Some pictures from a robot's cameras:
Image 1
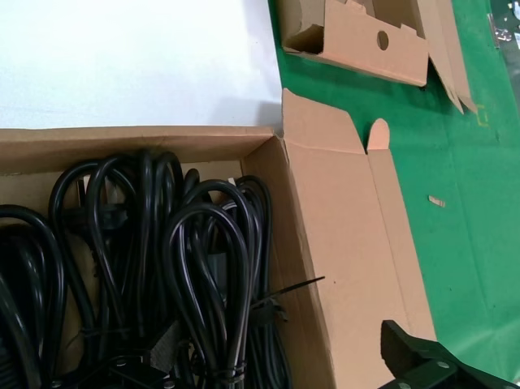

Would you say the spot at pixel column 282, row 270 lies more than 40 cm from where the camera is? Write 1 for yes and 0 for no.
0
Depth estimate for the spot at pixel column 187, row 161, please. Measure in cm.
About 23.1 cm.
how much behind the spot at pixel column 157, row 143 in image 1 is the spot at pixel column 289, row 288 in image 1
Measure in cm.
Just about 5.1 cm.
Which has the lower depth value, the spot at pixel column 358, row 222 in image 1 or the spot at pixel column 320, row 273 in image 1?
The spot at pixel column 320, row 273 in image 1, it seems.
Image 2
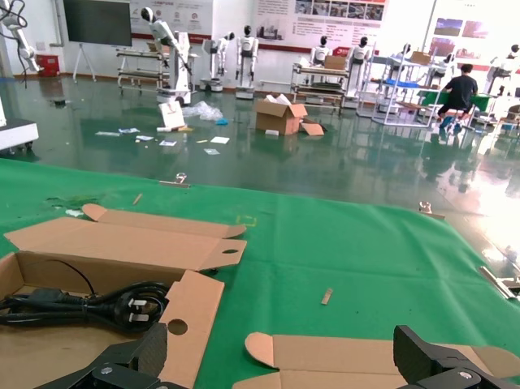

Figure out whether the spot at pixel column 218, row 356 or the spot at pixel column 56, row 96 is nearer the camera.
Pretty sure it's the spot at pixel column 218, row 356.
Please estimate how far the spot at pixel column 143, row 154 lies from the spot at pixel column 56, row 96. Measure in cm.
About 281.0 cm apart.
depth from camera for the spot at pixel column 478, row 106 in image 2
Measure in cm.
Close to 491.9 cm.
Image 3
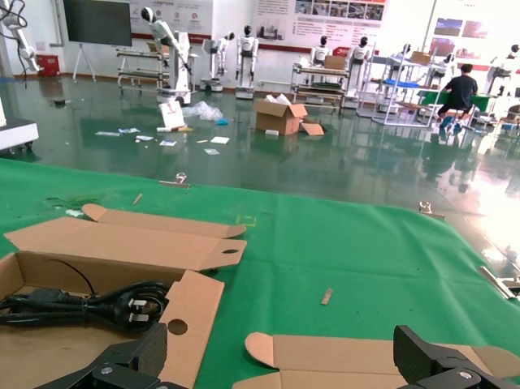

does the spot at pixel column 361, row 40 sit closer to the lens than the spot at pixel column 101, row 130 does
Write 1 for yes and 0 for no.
0
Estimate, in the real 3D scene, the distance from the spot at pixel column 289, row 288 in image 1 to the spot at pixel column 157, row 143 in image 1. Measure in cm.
Roughly 13.6 cm.
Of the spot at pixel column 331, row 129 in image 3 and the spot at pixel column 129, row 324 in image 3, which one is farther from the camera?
I think the spot at pixel column 331, row 129 in image 3.
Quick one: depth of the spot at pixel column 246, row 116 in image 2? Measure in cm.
I'd say 499.1 cm.
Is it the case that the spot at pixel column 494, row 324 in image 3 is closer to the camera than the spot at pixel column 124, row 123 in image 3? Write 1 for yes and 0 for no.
1
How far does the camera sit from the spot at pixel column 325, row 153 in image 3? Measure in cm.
Maybe 391.5 cm.
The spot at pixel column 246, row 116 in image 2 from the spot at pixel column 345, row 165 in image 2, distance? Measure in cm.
Best guess: 205.4 cm.
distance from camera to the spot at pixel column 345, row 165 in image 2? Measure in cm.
Its depth is about 357.1 cm.
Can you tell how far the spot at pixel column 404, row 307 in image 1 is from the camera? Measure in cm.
I'd say 34.2 cm.
